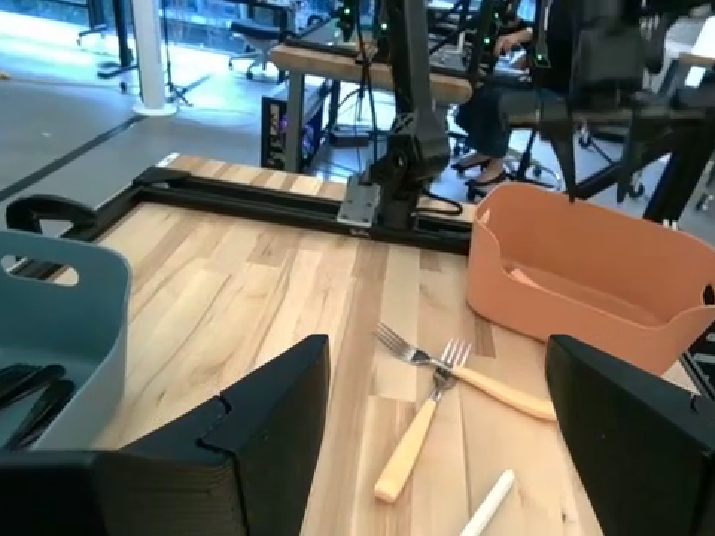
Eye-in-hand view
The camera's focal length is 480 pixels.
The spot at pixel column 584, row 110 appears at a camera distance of 41.5 cm.
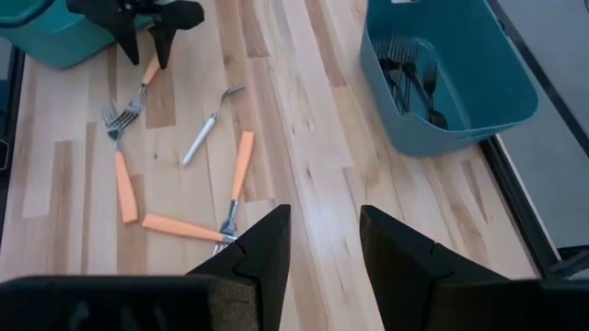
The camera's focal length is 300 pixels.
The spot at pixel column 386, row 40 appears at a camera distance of 56.0 cm.
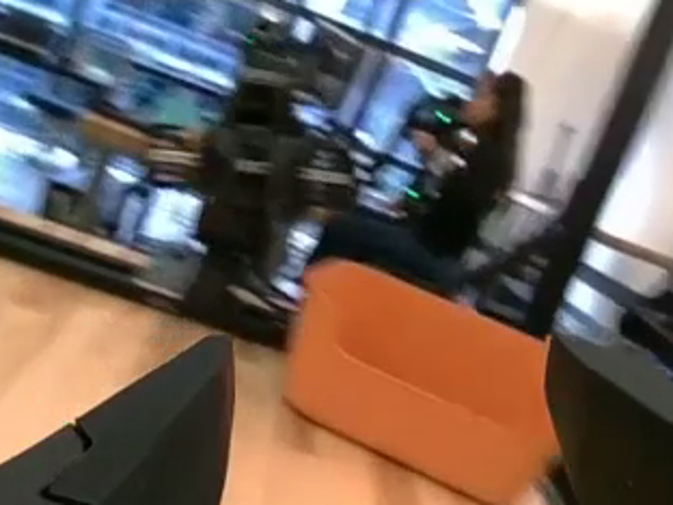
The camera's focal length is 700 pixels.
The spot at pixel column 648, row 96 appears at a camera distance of 74.0 cm.
